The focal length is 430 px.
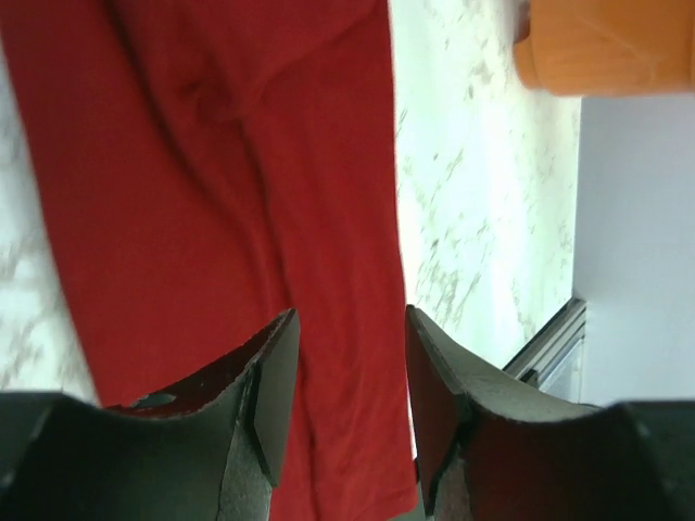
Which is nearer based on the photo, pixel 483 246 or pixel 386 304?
pixel 386 304

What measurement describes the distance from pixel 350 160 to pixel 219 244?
115mm

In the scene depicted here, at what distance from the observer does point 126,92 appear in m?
0.202

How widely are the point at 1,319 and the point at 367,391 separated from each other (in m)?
0.267

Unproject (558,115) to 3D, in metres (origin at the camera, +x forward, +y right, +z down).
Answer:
(0.549, 0.266, -0.191)

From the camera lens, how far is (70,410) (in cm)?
3.6

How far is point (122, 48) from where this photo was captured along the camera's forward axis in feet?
0.647

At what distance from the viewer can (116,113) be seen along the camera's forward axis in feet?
0.658

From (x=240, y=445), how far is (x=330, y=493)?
0.335 meters

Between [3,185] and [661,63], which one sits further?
[661,63]

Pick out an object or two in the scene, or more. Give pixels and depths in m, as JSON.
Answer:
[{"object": "orange tub", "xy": [608, 45], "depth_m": 0.374}]

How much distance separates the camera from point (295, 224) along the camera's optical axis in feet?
0.943

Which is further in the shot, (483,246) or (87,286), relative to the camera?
(483,246)

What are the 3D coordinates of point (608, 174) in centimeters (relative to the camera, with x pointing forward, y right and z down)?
(64.8, 39.2, -13.5)

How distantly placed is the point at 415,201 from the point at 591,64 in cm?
21.6

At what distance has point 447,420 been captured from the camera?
0.262 feet

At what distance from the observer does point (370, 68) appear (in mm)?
304

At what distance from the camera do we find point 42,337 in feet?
0.665
